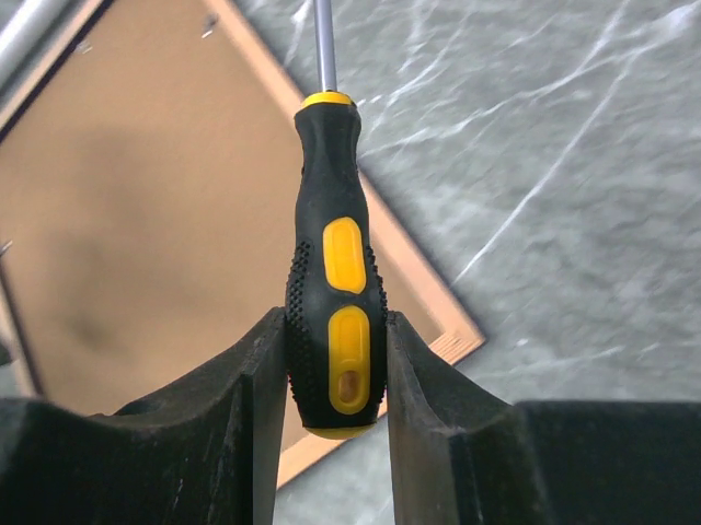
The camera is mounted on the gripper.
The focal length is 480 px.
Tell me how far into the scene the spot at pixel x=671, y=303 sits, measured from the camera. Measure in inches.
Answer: Roughly 8.8 in.
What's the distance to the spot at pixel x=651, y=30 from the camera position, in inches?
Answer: Roughly 9.5 in from the viewpoint.
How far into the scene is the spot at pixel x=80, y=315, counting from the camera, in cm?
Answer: I'd say 38.8 cm.
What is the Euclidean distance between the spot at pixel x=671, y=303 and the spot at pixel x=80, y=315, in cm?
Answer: About 40.9 cm, straight-line.
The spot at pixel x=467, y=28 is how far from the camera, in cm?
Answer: 28.5 cm or so.
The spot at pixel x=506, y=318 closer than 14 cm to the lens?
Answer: No
